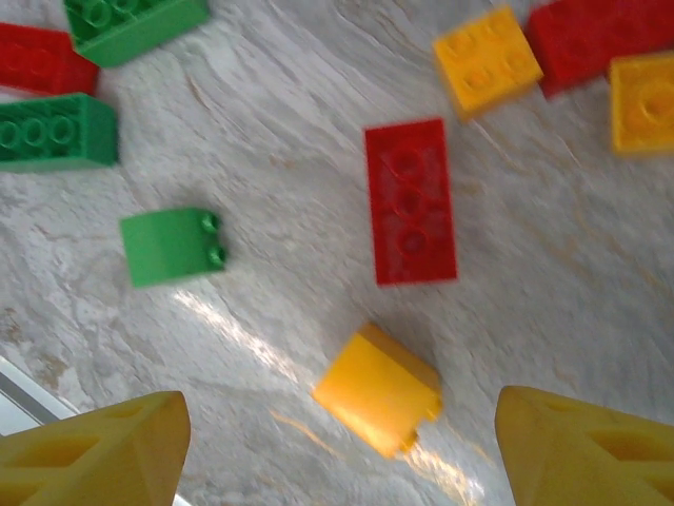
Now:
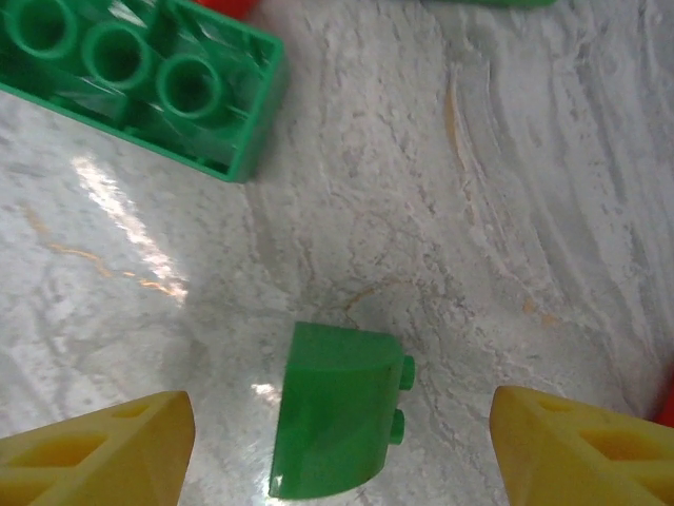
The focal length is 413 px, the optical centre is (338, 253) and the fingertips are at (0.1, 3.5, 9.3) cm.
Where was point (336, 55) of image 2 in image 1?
[137, 93]
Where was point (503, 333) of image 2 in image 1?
[268, 184]
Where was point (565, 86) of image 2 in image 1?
[241, 46]
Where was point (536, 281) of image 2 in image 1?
[272, 147]
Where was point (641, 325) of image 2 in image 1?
[343, 140]
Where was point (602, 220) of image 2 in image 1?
[292, 97]
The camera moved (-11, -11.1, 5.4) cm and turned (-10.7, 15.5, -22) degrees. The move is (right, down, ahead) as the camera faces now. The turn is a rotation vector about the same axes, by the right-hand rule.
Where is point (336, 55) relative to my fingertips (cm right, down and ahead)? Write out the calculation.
Same point in image 1: (137, 93)
Lens distortion: small
With the camera's turn undone = (137, 93) rotated by (10.7, -15.5, 22) degrees = (61, -157)
Shift in x = 61 - 336 = -275 px
Pixels from centre = 61 - 338 = -277 px
Depth = (focal length * move right - pixels from centre * move ahead) / shift = (413 * (-11) - (-277) * 5.4) / (-275) = (-4543 - (-1495.8)) / (-275) = -3047.2 / (-275) = 11.1 cm
Right of the camera = (x - centre x) * depth / focal length = (336 - 338) * 11.1 / 413 = -0.1 cm
Down from the camera = (y - centre y) * depth / focal length = (55 - 253) * 11.1 / 413 = -5.3 cm
Offset = (right, down, depth) - fingertips = (-0.1, -5.3, 11.1) - (0.1, 3.5, 9.3) = (-0.2, -8.8, 1.8) cm
Between the fingers? no
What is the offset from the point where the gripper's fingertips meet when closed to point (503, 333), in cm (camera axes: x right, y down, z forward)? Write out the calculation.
Same point in image 1: (268, 184)
Lens distortion: small
With the camera's turn undone = (268, 184) rotated by (10.7, -15.5, 22) degrees = (192, 45)
Shift in x = 192 - 503 = -311 px
Pixels from centre = 192 - 338 = -146 px
Depth = (focal length * move right - pixels from centre * move ahead) / shift = (413 * (-11) - (-146) * 5.4) / (-311) = (-4543 - (-788.4)) / (-311) = -3754.6 / (-311) = 12.1 cm
Right of the camera = (x - centre x) * depth / focal length = (503 - 338) * 12.1 / 413 = 4.8 cm
Down from the camera = (y - centre y) * depth / focal length = (333 - 253) * 12.1 / 413 = 2.3 cm
Offset = (right, down, depth) - fingertips = (4.8, 2.3, 12.1) - (0.1, 3.5, 9.3) = (4.7, -1.2, 2.8) cm
Between the fingers? no
